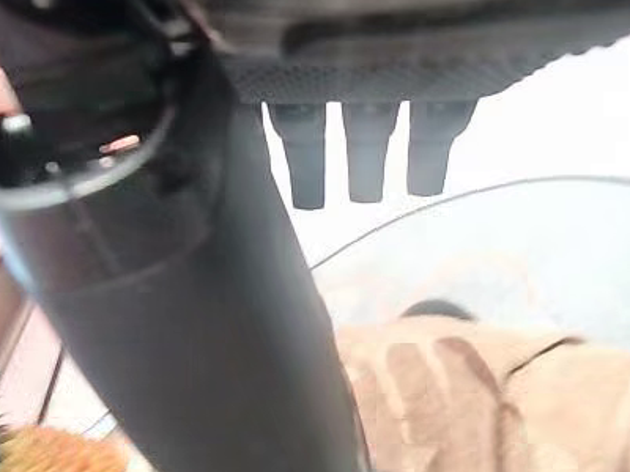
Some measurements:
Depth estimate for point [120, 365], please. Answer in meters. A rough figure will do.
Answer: 0.07
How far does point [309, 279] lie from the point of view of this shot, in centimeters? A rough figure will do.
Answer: 10
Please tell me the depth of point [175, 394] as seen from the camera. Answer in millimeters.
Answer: 78
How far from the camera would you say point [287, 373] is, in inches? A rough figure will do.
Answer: 3
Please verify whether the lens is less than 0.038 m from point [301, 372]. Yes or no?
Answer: no
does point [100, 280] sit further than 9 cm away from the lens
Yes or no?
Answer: no
